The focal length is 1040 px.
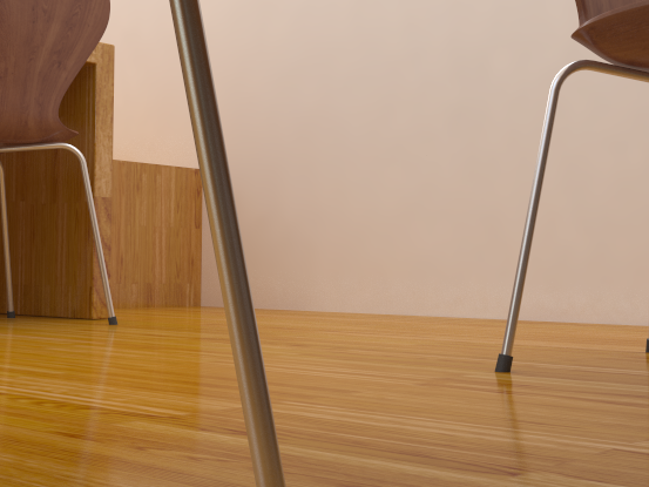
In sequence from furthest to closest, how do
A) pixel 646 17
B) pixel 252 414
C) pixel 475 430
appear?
pixel 646 17
pixel 475 430
pixel 252 414

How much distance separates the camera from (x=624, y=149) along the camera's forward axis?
228 cm

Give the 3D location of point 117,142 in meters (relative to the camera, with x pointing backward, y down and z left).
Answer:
(-3.44, -0.33, 0.68)

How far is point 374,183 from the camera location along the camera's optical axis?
2.73m

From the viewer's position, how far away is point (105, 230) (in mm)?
2282

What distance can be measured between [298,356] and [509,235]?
1206 millimetres

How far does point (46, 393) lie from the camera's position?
3.06 feet

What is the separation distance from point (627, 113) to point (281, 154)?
1038 mm

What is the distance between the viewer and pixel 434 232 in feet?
8.54

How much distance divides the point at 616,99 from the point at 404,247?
66cm

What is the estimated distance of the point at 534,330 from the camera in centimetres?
202

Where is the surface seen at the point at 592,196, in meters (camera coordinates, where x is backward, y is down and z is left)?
(-2.33, -0.10, -0.60)

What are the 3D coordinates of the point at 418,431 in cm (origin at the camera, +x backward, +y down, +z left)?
(-73, 13, -7)

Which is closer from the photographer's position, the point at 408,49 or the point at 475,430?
the point at 475,430

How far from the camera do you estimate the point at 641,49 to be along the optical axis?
116 centimetres

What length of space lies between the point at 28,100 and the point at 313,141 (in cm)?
105

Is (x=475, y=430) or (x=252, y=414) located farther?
(x=475, y=430)

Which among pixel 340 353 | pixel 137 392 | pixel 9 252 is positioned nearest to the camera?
pixel 137 392

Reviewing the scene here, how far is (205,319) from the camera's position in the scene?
2317 millimetres

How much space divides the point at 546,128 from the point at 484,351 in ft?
1.31

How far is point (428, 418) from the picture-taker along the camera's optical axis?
80cm

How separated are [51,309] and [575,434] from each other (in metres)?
1.81

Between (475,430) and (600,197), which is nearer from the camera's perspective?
(475,430)
